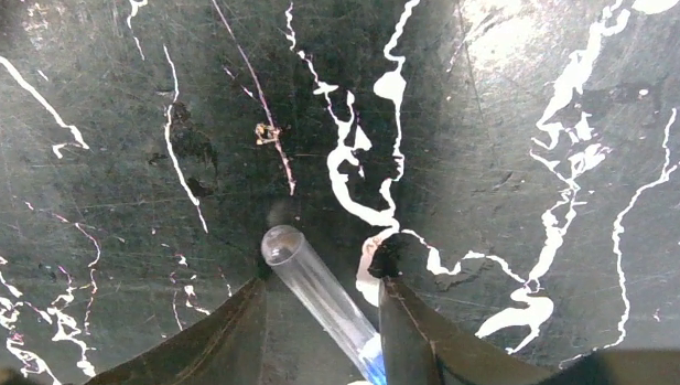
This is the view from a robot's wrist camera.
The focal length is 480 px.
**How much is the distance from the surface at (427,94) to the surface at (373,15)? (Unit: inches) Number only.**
0.9

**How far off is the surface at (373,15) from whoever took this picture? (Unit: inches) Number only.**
4.1

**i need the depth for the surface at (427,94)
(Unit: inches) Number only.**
4.4

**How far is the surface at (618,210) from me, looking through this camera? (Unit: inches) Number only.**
5.1

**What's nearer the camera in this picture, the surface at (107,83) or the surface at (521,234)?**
surface at (107,83)

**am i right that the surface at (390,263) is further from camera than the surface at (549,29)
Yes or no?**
yes

